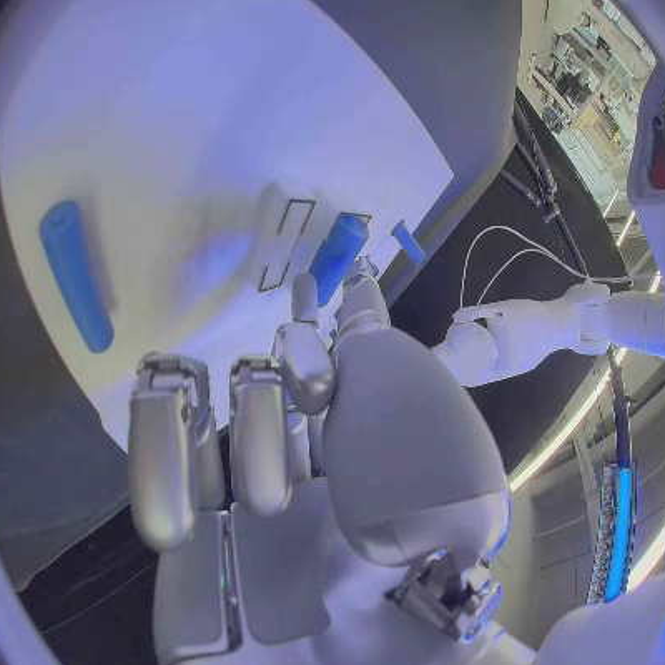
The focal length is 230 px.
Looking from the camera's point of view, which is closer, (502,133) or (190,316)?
(190,316)

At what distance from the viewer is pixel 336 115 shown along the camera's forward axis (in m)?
0.091

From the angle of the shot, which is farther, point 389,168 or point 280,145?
point 389,168

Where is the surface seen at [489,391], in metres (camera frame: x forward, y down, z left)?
(0.875, 0.217, -0.729)

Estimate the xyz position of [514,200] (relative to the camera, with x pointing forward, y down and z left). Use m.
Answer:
(0.495, -0.326, -0.539)

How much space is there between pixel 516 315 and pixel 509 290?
403 mm

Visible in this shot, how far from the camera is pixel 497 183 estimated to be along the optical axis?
1.667 feet

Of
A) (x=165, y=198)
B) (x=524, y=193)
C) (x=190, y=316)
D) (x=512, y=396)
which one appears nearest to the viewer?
(x=165, y=198)

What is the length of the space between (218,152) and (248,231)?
0.141 feet

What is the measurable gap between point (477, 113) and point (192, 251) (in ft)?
0.949

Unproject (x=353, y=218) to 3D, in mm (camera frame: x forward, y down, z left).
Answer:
(133, -57, -12)

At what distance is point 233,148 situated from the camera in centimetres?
7.3

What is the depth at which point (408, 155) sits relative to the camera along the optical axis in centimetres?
15.5

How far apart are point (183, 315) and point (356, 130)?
0.419ft

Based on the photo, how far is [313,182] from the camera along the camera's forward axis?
0.383 ft

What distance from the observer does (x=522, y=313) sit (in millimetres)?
293

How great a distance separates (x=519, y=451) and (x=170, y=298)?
1379 mm

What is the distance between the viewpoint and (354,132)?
107 millimetres

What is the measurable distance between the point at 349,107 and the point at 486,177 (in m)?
0.507

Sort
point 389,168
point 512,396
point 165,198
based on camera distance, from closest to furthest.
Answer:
point 165,198, point 389,168, point 512,396

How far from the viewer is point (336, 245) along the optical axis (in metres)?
0.134

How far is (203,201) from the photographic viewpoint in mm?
80

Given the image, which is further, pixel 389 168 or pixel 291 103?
pixel 389 168
